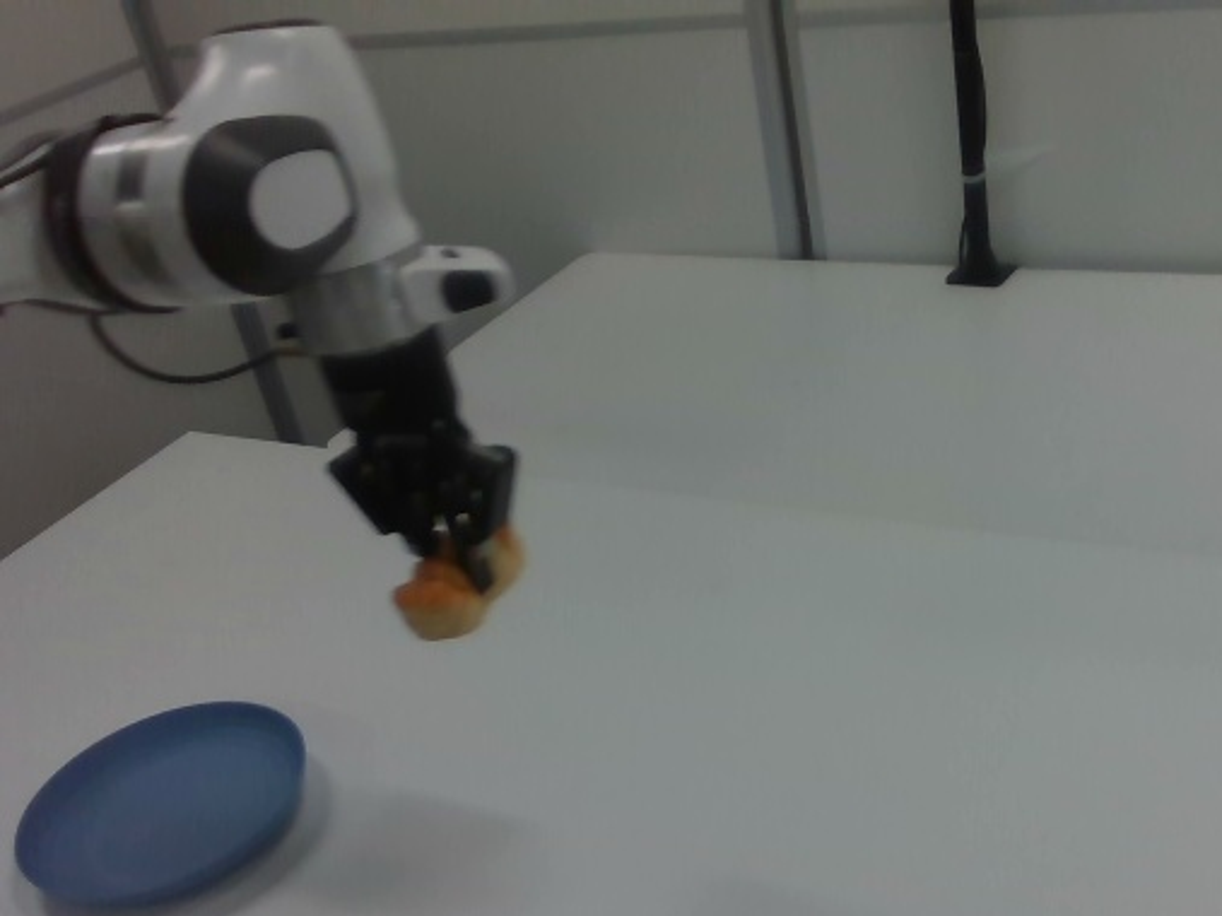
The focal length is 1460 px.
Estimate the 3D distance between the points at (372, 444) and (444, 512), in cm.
6.3
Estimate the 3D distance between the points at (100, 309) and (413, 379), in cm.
17.2
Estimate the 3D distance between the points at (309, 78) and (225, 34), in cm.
4.9
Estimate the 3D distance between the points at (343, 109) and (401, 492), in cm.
24.0
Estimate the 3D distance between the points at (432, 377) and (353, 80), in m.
0.173
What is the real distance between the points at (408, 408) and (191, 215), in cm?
18.6
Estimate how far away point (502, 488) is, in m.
0.915
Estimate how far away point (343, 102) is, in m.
0.803
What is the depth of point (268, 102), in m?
0.766
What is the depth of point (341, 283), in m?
0.831
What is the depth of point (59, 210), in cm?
75.7
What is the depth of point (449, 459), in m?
0.903
